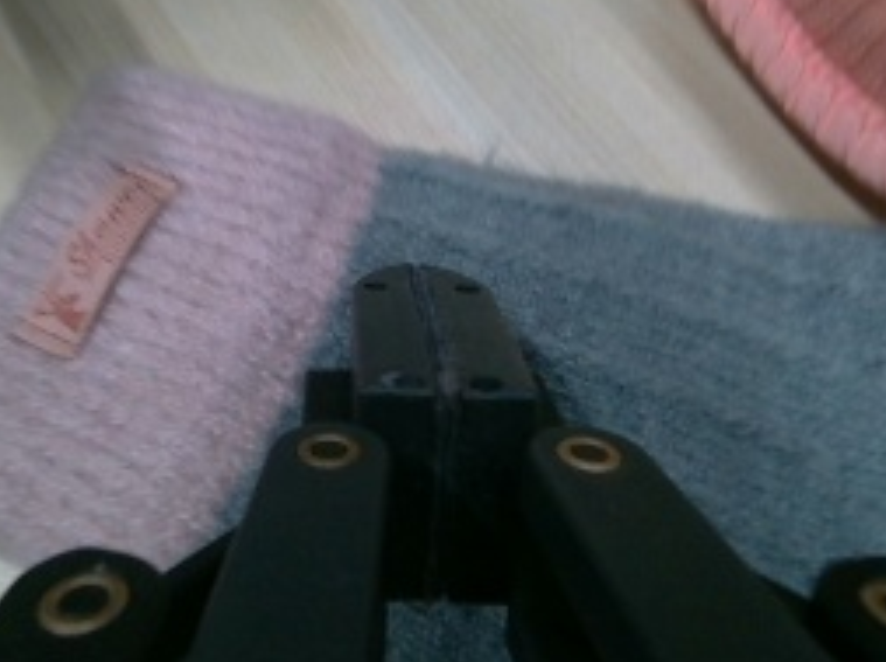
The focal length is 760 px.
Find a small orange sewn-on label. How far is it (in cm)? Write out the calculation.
Location: (99, 243)
Endpoints: (40, 346), (148, 170)
Span in the image = sqrt((148 - 40)**2 + (346 - 170)**2) = 206 px
Physical span ~ 3.6 cm
Depth = focal length * physical span / span in the image = 760 * 3.6 / 206 = 13.3 cm
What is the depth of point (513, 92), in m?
0.139
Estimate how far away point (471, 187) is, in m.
0.126
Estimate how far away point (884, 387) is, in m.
0.107
